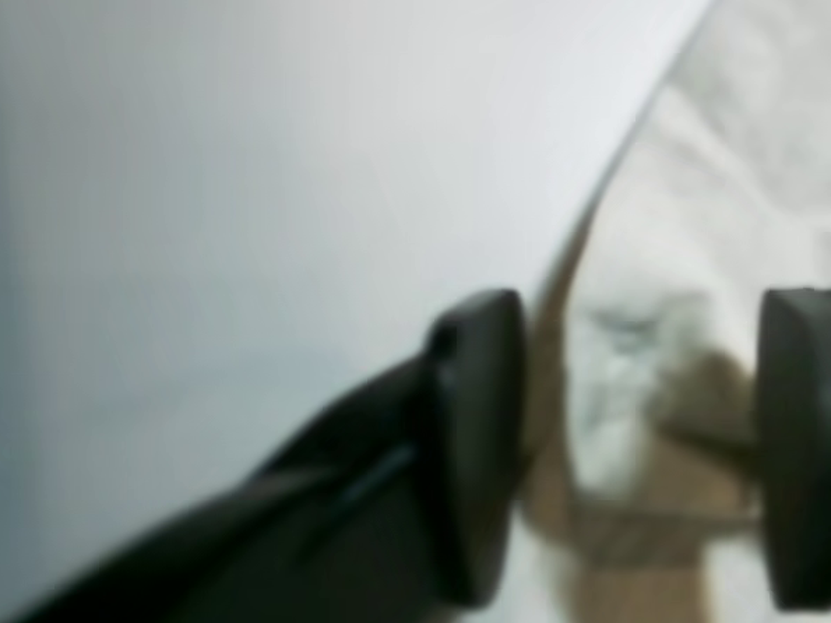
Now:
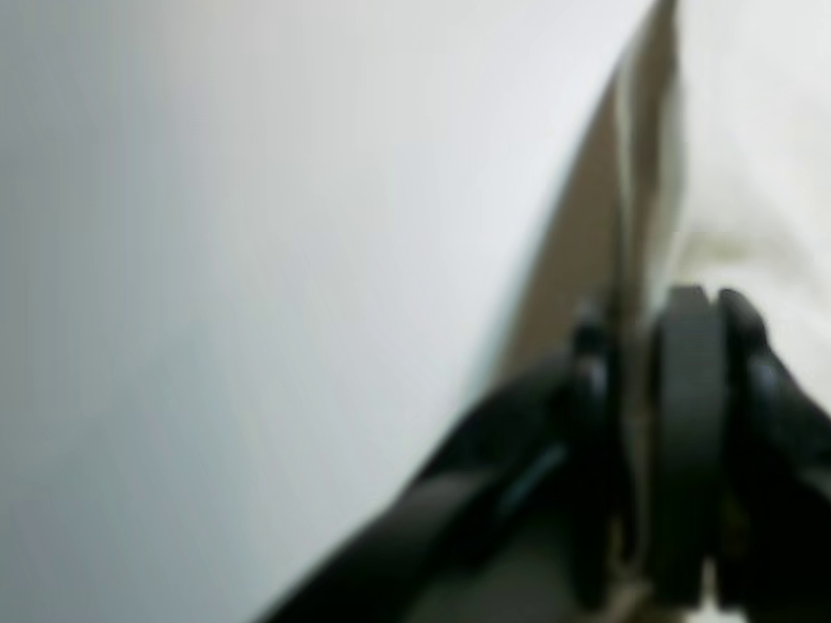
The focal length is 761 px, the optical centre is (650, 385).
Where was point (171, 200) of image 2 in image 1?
[298, 64]
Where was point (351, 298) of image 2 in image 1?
[497, 182]
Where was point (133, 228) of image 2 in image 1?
[258, 95]
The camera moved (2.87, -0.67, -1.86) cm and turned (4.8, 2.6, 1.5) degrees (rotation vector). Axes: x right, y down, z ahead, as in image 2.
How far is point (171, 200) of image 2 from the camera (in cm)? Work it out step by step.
In image 1: (298, 64)
Lens distortion: small
Without the rotation = (298, 64) rotated by (-4.8, -2.6, -1.5) degrees = (259, 140)
Disparity in x = 259 − 171 = 88 px
Pixels from centre = 259 − 650 = -391 px
Depth = (focal length × move right − pixels from centre × move ahead) ÷ disparity = (761 × 2.87 − (-391) × (-1.86)) ÷ 88 = (2184.07 − 727.26) ÷ 88 = 1456.81 ÷ 88 = 16.6 cm
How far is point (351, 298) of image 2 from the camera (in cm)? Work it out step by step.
In image 1: (497, 182)
Lens distortion: small
Without the rotation = (497, 182) rotated by (-4.8, -2.6, -1.5) degrees = (459, 252)
Disparity in x = 459 − 351 = 108 px
Pixels from centre = 459 − 650 = -191 px
Depth = (focal length × move right − pixels from centre × move ahead) ÷ disparity = (761 × 2.87 − (-191) × (-1.86)) ÷ 108 = (2184.07 − 355.26) ÷ 108 = 1828.81 ÷ 108 = 16.9 cm
